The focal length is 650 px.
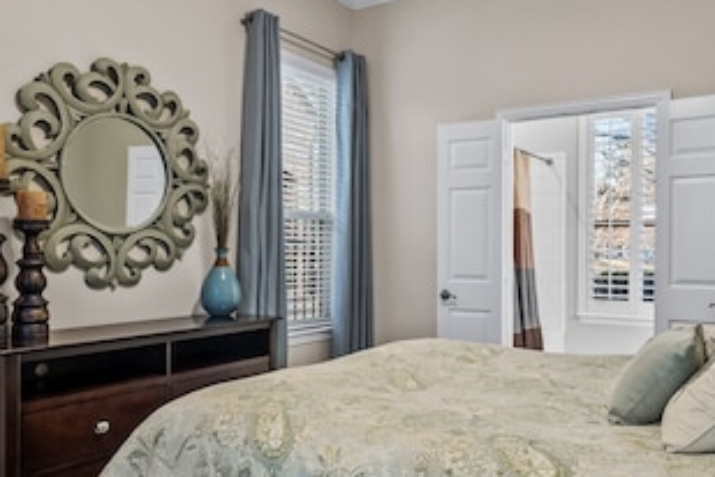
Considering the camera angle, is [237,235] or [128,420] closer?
[128,420]

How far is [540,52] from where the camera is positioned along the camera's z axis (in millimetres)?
3984

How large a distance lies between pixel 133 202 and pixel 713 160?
2.99 metres

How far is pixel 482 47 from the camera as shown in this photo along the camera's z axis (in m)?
4.21

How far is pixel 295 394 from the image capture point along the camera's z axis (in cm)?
173

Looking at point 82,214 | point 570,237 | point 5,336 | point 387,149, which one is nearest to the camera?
point 5,336

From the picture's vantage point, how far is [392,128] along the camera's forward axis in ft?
15.1

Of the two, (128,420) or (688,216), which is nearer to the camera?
(128,420)

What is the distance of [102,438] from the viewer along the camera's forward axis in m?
2.63

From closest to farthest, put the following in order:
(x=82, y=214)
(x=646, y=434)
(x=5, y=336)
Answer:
(x=646, y=434), (x=5, y=336), (x=82, y=214)

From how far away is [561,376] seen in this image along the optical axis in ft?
6.89

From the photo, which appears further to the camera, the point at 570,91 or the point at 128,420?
the point at 570,91

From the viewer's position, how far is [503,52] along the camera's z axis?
4.13 m

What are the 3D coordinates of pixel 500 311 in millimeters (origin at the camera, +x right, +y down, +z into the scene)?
(923, 463, 4039)

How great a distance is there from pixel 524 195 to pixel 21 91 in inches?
150

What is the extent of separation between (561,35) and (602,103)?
52cm

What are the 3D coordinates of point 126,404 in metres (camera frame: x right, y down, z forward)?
(-0.91, 0.66, 2.71)

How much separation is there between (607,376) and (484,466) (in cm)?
106

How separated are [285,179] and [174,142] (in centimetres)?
93

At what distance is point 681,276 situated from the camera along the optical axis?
337 centimetres

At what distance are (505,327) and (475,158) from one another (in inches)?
43.3

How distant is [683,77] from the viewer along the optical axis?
348cm

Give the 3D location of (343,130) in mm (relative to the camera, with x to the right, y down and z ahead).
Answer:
(-72, -737, 4497)
